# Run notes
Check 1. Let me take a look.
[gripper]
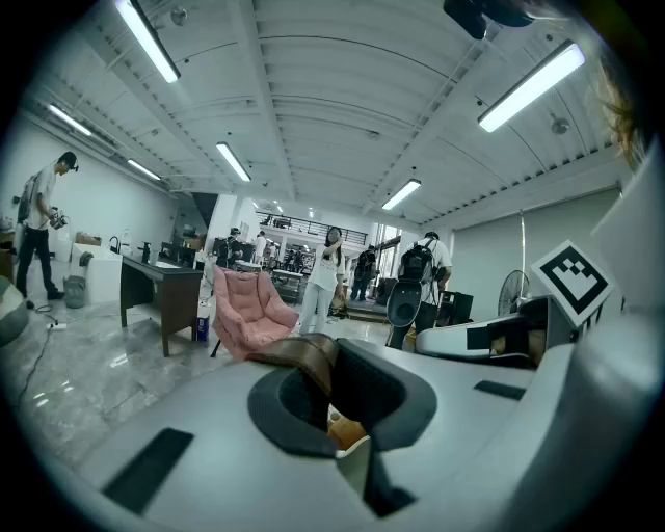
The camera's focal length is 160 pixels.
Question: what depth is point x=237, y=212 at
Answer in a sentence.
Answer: Point x=237, y=212 has a depth from the camera of 3.73 meters.

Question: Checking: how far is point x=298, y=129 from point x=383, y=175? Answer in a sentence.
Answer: The 3D distance between point x=298, y=129 and point x=383, y=175 comes to 1.60 meters.

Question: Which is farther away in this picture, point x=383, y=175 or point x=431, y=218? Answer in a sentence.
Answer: Of the two, point x=383, y=175 and point x=431, y=218, the farther is point x=431, y=218.

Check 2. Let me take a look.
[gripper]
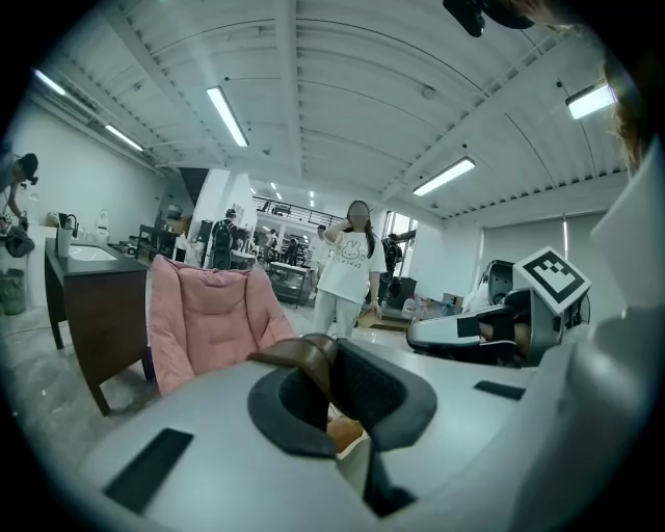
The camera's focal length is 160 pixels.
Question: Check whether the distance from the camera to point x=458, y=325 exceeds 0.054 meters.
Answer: Yes.

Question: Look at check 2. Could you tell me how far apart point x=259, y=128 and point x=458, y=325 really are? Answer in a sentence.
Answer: Measured point to point, point x=259, y=128 and point x=458, y=325 are 3.13 meters apart.

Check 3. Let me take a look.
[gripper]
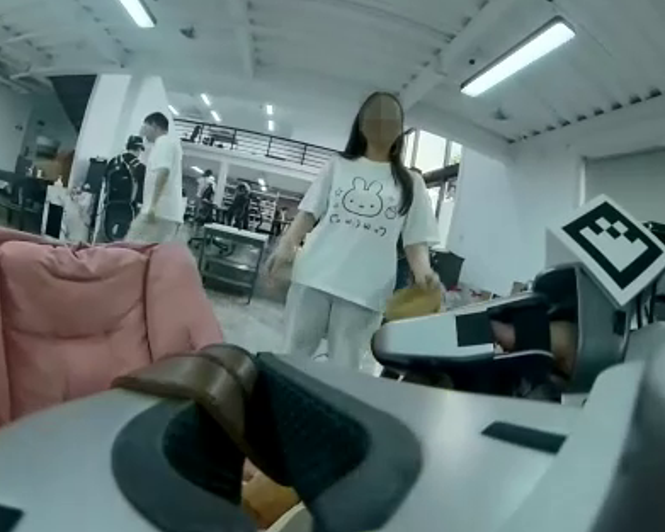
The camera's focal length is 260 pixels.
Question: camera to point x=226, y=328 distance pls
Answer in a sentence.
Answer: In camera coordinates, point x=226, y=328 has a depth of 2.03 meters.

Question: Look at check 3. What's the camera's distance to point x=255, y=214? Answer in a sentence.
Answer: Point x=255, y=214 lies at roughly 3.66 meters from the camera.

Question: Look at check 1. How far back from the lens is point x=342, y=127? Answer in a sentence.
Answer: Point x=342, y=127 appears at a camera distance of 1.62 meters.

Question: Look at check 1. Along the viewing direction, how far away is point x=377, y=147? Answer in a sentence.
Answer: The image puts point x=377, y=147 at a depth of 1.88 meters.

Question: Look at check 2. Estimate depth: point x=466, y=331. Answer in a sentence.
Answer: The distance from the camera to point x=466, y=331 comes out to 0.10 meters.

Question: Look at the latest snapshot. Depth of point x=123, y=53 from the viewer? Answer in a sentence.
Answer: The depth of point x=123, y=53 is 1.87 meters.

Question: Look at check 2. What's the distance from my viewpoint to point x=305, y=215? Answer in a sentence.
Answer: Measured from the camera, point x=305, y=215 is 4.05 meters away.

